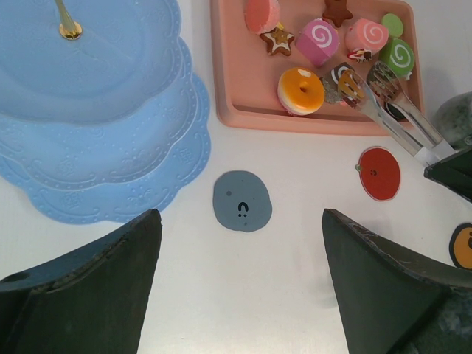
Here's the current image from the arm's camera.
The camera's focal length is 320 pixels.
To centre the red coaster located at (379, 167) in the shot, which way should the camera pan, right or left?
Right.

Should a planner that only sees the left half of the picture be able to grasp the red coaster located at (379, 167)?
No.

